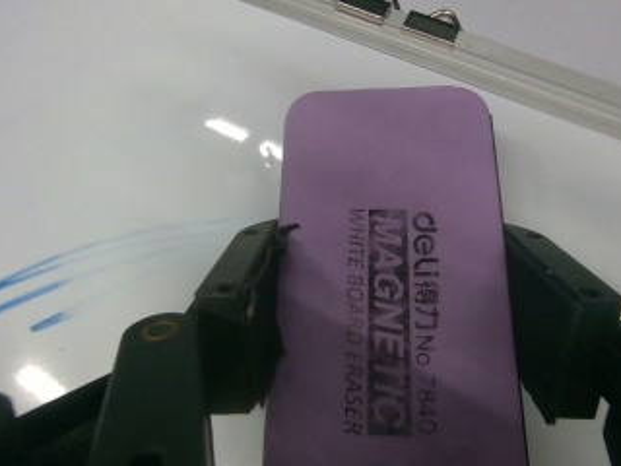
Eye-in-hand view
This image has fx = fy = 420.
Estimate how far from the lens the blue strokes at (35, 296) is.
Its depth is about 12.9 cm.
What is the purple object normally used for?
Wiping marks off a whiteboard.
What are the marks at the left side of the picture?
They are blue strokes on the white surface.
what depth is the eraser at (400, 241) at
8.4 cm or so.
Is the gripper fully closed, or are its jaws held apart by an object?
The gripper's jaws are held apart, as they are closed around an object between them.
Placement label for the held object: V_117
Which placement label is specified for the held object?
The specified placement label is V_117.
